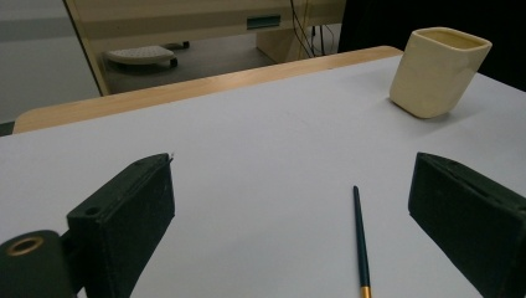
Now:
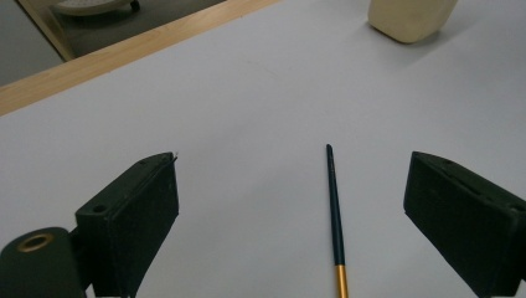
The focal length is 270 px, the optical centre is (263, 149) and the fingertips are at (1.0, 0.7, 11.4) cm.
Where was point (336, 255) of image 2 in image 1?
[362, 277]
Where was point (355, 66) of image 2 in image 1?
[378, 129]
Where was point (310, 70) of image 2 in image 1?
[339, 127]
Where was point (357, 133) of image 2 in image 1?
[381, 181]
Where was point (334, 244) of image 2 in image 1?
[360, 268]
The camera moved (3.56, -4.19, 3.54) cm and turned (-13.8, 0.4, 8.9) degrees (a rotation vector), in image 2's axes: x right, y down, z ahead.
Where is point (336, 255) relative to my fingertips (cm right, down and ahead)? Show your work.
Match in image 1: (362, 277)
Lens distortion: small
Corrected for the turn = (362, 277) rotated by (13.8, -0.4, -8.9) degrees = (365, 189)
Disparity in y = 189 - 255 = -66 px
Pixels from centre = 189 - 149 = 40 px
Depth = (focal length × move down - pixels from centre × move ahead) / disparity = (270 × (-4.19) - 40 × 3.54) / (-66) = (-1131.3 - 141.6) / (-66) = -1272.9 / (-66) = 19.3 cm
Right of the camera = (x - centre x) × depth / focal length = (336 - 263) × 19.3 / 270 = 5.2 cm
Down from the camera = (y - centre y) × depth / focal length = (255 - 149) × 19.3 / 270 = 7.6 cm
From the fingertips = (right, down, depth) - fingertips = (5.2, 7.6, 19.3) - (1.0, 0.7, 11.4) = (4.2, 6.9, 7.9) cm
Would the fingertips close on that exact spot? no
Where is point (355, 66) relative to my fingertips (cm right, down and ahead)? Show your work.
Match in image 1: (378, 129)
Lens distortion: small
Corrected for the turn = (378, 129) rotated by (13.8, -0.4, -8.9) degrees = (372, 43)
Disparity in y = 43 - 66 = -23 px
Pixels from centre = 43 - 149 = -106 px
Depth = (focal length × move down - pixels from centre × move ahead) / disparity = (270 × (-4.19) - (-106) × 3.54) / (-23) = (-1131.3 - (-375.24)) / (-23) = -756.06 / (-23) = 32.9 cm
Right of the camera = (x - centre x) × depth / focal length = (355 - 263) × 32.9 / 270 = 11.2 cm
Down from the camera = (y - centre y) × depth / focal length = (66 - 149) × 32.9 / 270 = -10.1 cm
From the fingertips = (right, down, depth) - fingertips = (11.2, -10.1, 32.9) - (1.0, 0.7, 11.4) = (10.2, -10.8, 21.5) cm
Would the fingertips close on that exact spot? no
